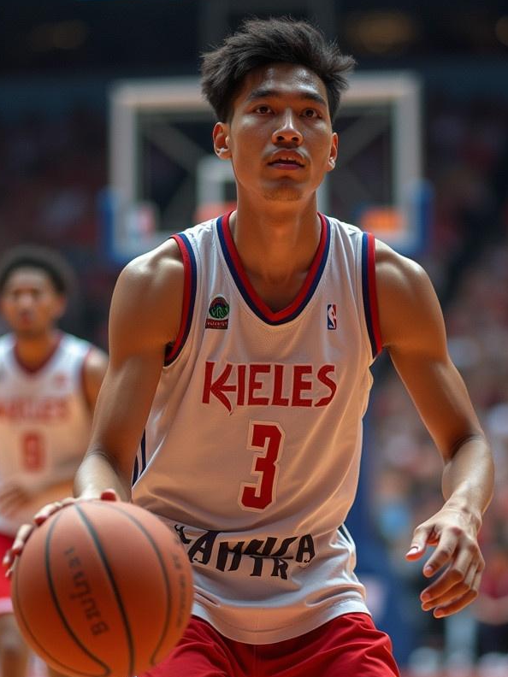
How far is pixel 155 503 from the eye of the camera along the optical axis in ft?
10.4

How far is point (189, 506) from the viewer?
3.14 meters

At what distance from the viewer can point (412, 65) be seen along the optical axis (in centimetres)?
1886

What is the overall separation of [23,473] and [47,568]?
326 centimetres

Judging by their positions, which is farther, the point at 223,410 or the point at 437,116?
the point at 437,116

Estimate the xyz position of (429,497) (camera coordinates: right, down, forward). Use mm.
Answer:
(1646, 1486, 12522)

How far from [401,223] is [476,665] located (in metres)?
3.84

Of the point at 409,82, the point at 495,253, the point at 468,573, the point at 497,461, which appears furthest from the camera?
the point at 495,253

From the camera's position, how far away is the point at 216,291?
317cm

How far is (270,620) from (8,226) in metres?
15.4

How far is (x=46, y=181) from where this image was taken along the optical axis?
18.5 metres

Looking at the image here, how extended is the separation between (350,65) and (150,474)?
1126 millimetres

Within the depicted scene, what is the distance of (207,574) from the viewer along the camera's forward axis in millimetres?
3106

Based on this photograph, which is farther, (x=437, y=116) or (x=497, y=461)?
(x=437, y=116)

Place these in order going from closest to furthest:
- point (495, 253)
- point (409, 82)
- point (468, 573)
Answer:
point (468, 573) → point (409, 82) → point (495, 253)

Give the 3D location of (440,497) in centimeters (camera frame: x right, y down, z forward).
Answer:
(172, 147, 1233)

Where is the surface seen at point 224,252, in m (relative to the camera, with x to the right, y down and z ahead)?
(-0.07, -0.21, 3.24)

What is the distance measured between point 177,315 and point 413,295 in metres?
0.56

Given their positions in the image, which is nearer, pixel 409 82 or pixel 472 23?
pixel 409 82

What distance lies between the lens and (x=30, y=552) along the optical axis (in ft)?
8.82

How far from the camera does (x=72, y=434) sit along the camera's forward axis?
5.82 meters

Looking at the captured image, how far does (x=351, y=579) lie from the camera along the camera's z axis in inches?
127

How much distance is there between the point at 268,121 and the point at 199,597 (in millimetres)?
1109
